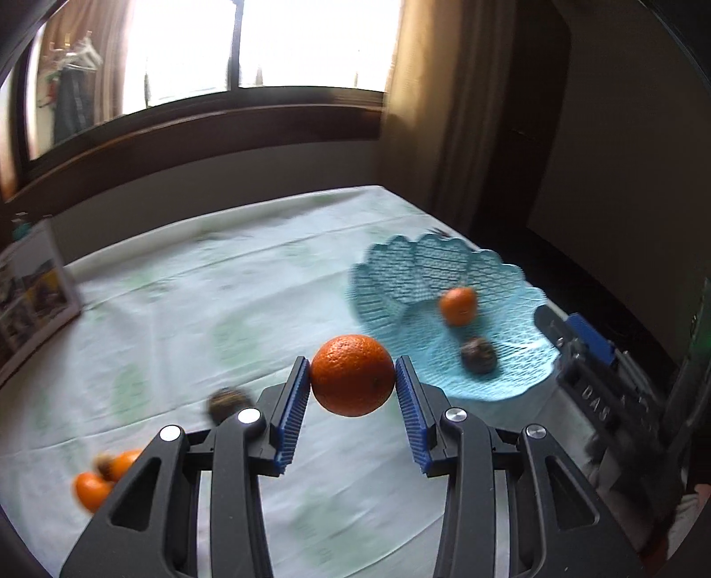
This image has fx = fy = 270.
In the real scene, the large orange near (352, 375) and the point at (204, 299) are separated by 24 centimetres, point to point.
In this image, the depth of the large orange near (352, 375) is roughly 11 centimetres.
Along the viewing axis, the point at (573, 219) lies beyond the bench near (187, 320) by 144 centimetres.
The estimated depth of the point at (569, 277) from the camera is 167 centimetres.
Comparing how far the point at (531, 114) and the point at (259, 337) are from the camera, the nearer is the point at (259, 337).
